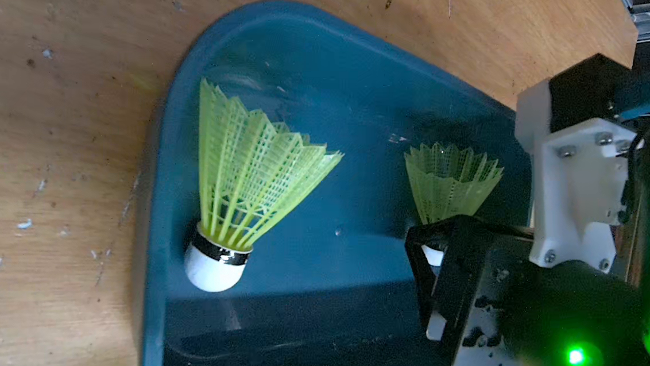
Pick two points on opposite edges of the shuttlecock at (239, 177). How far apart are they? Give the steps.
Physical size ≈ 7.5 cm
Edges: (187, 275), (270, 121)
Size in the image = √((270 - 187)² + (275 - 121)²) = 175 px
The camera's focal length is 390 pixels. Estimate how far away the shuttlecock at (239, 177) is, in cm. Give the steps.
Distance from the camera = focal length × physical size / size in the image = 390 × 7.5 / 175 = 16.7 cm
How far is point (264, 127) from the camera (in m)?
0.147
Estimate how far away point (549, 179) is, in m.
0.178
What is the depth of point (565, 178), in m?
0.180
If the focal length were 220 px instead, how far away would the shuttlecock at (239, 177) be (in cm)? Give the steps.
Distance from the camera = focal length × physical size / size in the image = 220 × 7.5 / 175 = 9.4 cm
